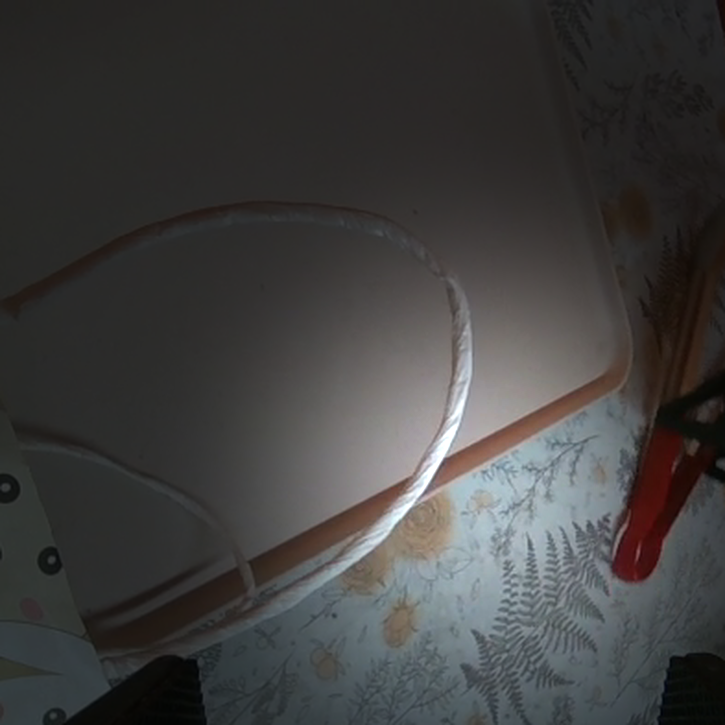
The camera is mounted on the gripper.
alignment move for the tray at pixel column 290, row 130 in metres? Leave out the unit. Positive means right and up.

[-0.065, 0.054]

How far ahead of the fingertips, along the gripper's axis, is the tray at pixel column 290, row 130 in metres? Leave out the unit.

0.287

